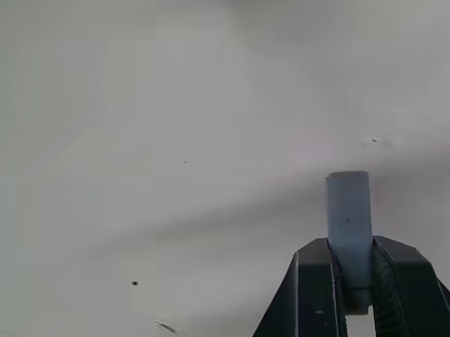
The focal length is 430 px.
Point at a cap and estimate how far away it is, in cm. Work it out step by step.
Position in the image: (350, 223)
Endpoints: (348, 172), (352, 313)
Size in the image = sqrt((352 - 348)**2 + (313 - 172)**2) = 141 px
Actual size ~ 3.2 cm
Distance = focal length * actual size / size in the image = 430 * 3.2 / 141 = 9.8 cm
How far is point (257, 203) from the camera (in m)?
0.177
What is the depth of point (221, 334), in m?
0.151
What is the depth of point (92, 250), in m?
0.157
